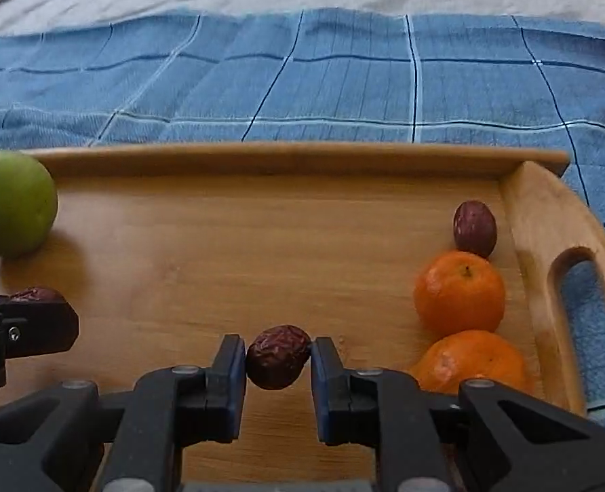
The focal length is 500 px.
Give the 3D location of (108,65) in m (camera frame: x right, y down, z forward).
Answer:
(-0.186, -0.174, 0.442)

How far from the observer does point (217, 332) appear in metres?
0.210

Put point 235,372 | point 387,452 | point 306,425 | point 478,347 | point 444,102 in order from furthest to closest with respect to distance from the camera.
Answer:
point 444,102, point 306,425, point 478,347, point 235,372, point 387,452

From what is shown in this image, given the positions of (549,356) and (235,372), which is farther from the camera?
(549,356)

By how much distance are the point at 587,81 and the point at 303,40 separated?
0.256 m

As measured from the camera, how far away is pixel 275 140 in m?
0.320

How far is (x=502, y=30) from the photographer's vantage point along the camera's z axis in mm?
419

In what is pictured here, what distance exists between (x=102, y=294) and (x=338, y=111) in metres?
0.201

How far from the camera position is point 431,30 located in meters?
0.438

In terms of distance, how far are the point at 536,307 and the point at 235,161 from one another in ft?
0.584

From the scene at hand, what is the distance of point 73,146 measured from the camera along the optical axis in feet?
1.077

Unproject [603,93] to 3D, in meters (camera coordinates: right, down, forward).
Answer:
(0.244, -0.119, 0.342)

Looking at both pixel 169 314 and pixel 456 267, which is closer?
pixel 456 267

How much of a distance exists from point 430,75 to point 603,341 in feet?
0.853

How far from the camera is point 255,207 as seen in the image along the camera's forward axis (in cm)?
26.6

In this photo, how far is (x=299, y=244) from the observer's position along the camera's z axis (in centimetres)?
24.4

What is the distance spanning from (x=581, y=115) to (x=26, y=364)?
0.378 m

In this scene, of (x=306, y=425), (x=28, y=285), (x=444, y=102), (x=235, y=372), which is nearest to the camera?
(x=235, y=372)

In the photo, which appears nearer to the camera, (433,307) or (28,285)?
(433,307)

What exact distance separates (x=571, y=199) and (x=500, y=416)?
0.175 metres

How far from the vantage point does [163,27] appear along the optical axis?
18.63 inches

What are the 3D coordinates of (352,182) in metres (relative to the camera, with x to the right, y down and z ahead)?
(0.027, -0.035, 0.274)

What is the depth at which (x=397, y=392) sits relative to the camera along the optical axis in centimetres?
9.2
